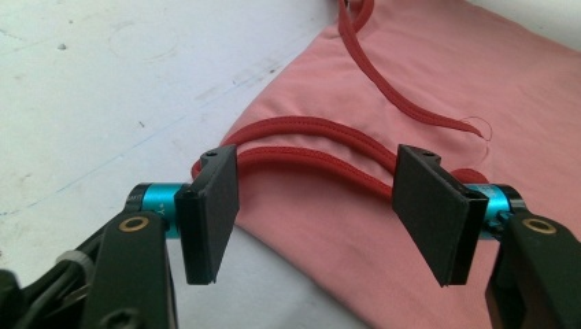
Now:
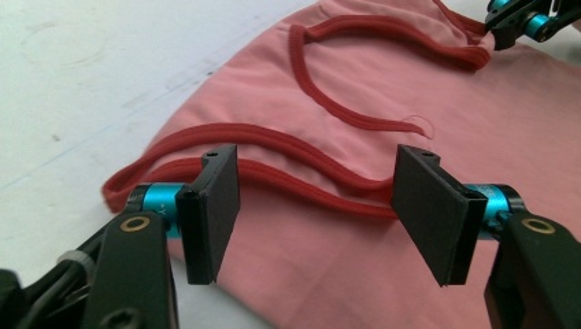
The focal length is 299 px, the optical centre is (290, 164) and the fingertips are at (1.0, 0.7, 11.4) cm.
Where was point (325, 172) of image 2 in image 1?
[386, 165]
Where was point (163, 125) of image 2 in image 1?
[239, 116]
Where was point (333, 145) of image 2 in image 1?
[392, 140]
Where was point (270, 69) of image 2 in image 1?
[334, 67]
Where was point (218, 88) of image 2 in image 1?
[286, 84]
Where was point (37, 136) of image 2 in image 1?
[126, 121]
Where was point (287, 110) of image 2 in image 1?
[353, 105]
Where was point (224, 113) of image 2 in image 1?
[294, 107]
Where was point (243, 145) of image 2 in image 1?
[313, 137]
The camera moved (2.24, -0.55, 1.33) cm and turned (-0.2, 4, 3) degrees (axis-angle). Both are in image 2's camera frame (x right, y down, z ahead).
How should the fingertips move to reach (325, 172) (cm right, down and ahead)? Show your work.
Match in image 1: (386, 165)
Lens distortion: small
Without the rotation = (386, 165) rotated by (0.2, -4, -3) degrees = (363, 160)
Disparity in x = 363 − 325 = 38 px
Pixels from centre = 363 − 290 = 73 px
Depth = (focal length × move right − pixels from centre × move ahead) / disparity = (299 × 2.24 − 73 × 1.33) / 38 = (669.76 − 97.09) / 38 = 572.67 / 38 = 15.1 cm
Right of the camera = (x − centre x) × depth / focal length = (325 − 290) × 15.1 / 299 = 1.8 cm
Down from the camera = (y − centre y) × depth / focal length = (172 − 164) × 15.1 / 299 = 0.4 cm
Offset = (right, down, depth) − fingertips = (1.8, 0.4, 15.1) − (1.0, 0.7, 11.4) = (0.8, -0.3, 3.7) cm
Between the fingers? no
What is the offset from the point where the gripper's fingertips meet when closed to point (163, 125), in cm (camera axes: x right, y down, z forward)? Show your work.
Match in image 1: (239, 116)
Lens distortion: small
Without the rotation = (239, 116) rotated by (0.2, -4, -3) degrees = (215, 118)
Disparity in x = 215 − 163 = 52 px
Pixels from centre = 215 − 290 = -75 px
Depth = (focal length × move right − pixels from centre × move ahead) / disparity = (299 × 2.24 − (-75) × 1.33) / 52 = (669.76 − (-99.75)) / 52 = 769.51 / 52 = 14.8 cm
Right of the camera = (x − centre x) × depth / focal length = (163 − 290) × 14.8 / 299 = -6.3 cm
Down from the camera = (y − centre y) × depth / focal length = (125 − 164) × 14.8 / 299 = -1.9 cm
Offset = (right, down, depth) − fingertips = (-6.3, -1.9, 14.8) − (1.0, 0.7, 11.4) = (-7.3, -2.6, 3.4) cm
Between the fingers? no
